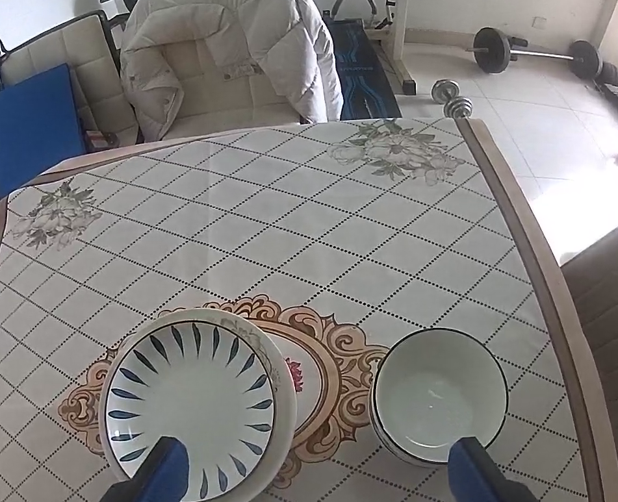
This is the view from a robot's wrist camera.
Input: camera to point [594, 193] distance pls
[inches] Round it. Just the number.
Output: 60
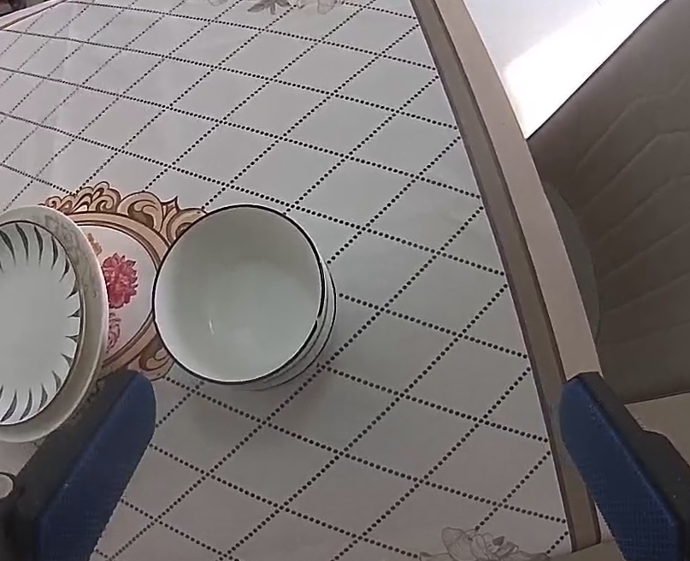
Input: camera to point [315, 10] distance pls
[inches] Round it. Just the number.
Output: 20
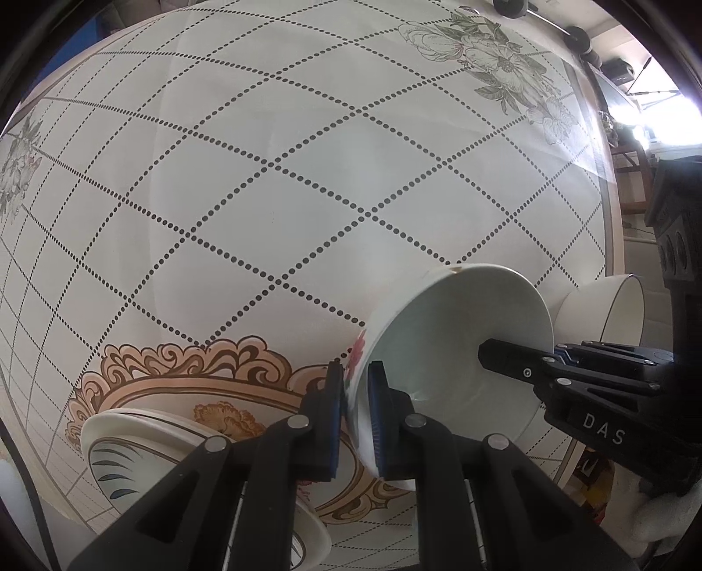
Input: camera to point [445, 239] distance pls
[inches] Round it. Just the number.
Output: 6
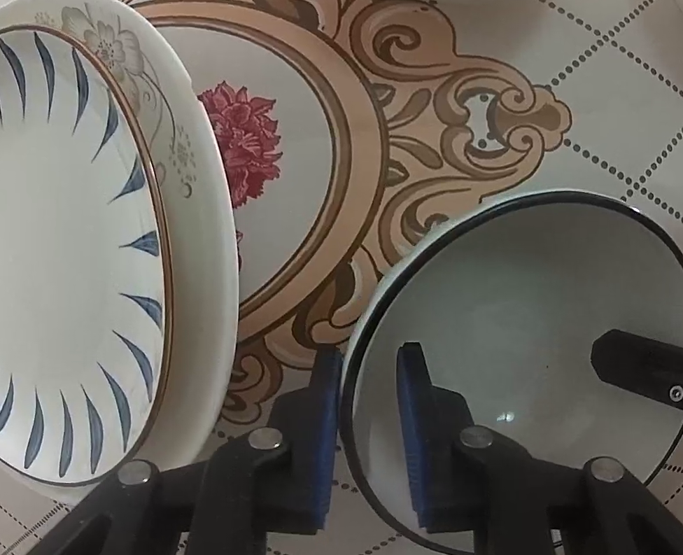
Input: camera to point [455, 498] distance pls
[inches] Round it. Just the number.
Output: 3
